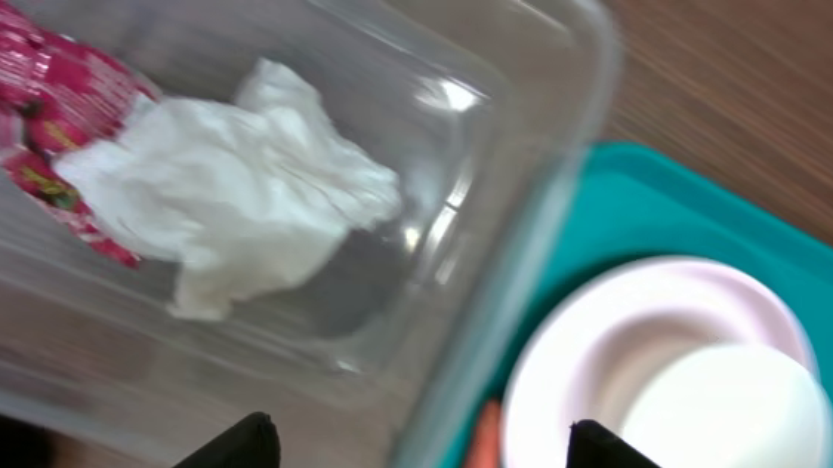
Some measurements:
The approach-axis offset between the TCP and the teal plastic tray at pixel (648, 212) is 18.3cm.
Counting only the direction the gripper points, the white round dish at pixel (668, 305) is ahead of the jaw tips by 16.2cm.
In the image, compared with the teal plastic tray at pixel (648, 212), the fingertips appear lower.
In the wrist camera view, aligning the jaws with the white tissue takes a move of 7.8cm to the left and 1.5cm up.
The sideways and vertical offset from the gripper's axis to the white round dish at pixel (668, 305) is 13.7cm to the right and 6.6cm down.
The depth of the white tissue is 19.4cm.
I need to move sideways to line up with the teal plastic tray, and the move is 12.5cm to the right.
